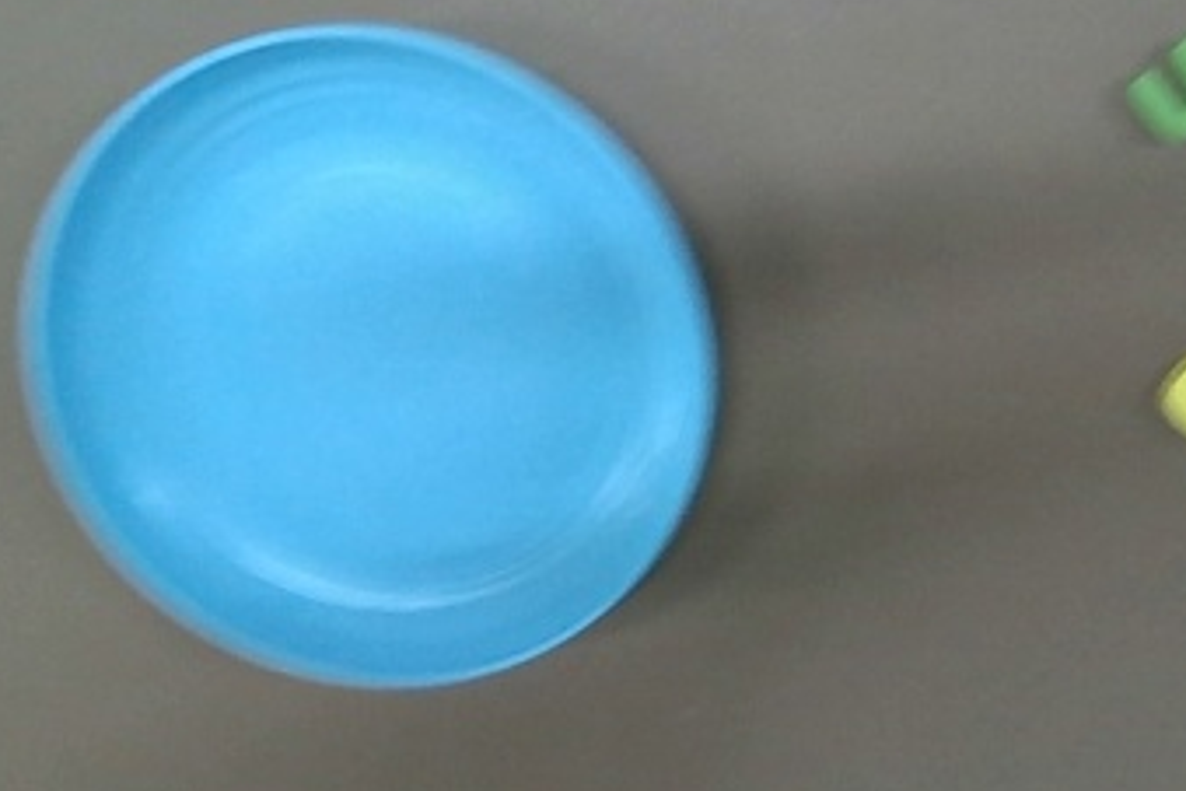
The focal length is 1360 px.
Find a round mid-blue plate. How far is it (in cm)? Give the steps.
Pixel: (372, 344)
Edge pixels: (22, 355), (715, 355)
Span in the image = 715 - 22 = 693 px
Real span ≈ 19.9 cm
Distance from the camera = focal length · real span / span in the image = 1360 · 19.9 / 693 = 39.1 cm
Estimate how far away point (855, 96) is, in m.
0.389
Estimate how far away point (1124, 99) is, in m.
0.390
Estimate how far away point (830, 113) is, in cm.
39.1
